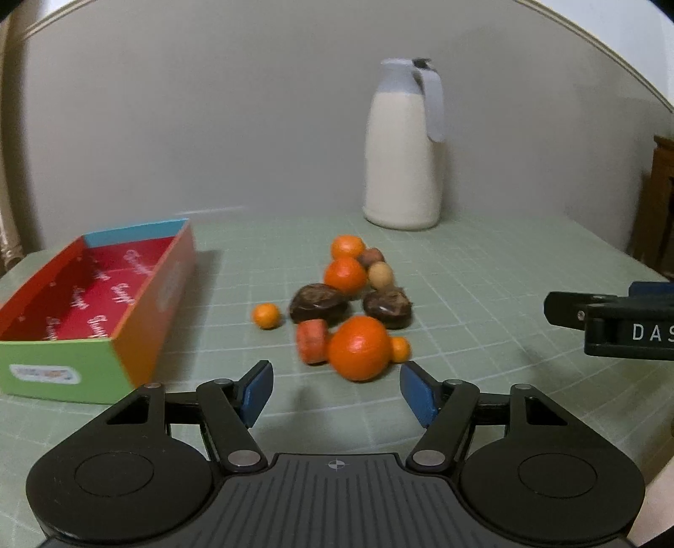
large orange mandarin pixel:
(359, 347)
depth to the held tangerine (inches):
no held tangerine visible
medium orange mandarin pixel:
(345, 275)
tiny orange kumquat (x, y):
(399, 347)
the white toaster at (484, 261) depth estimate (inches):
not visible
